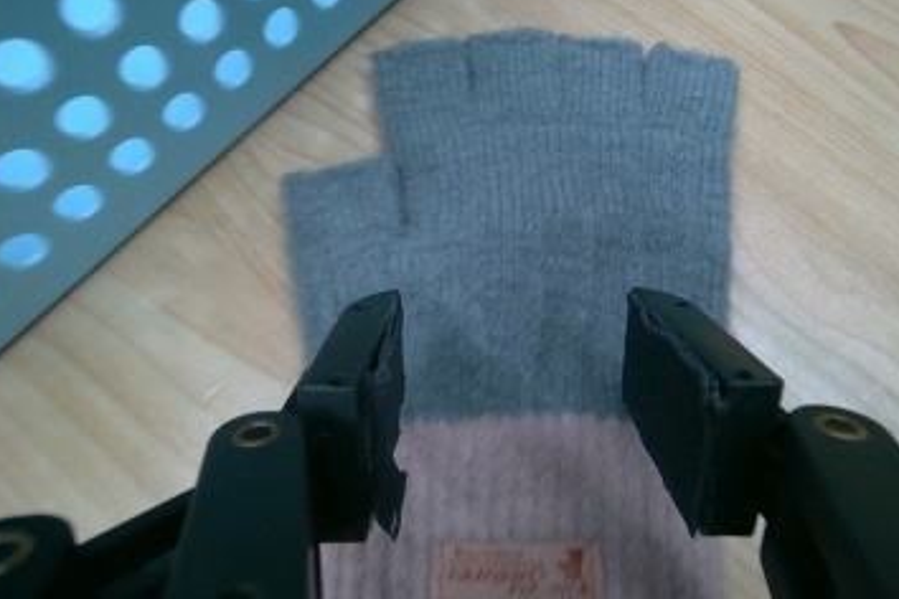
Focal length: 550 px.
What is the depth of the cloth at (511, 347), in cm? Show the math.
Real span ~ 13.0 cm
Endpoints: (511, 31), (511, 541)
Apparent span = 541 - 31 = 510 px
Depth = focal length * real span / apparent span = 550 * 13.0 / 510 = 14.0 cm
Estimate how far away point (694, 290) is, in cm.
13.3
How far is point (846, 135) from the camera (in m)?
0.144
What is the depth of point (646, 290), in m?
0.098
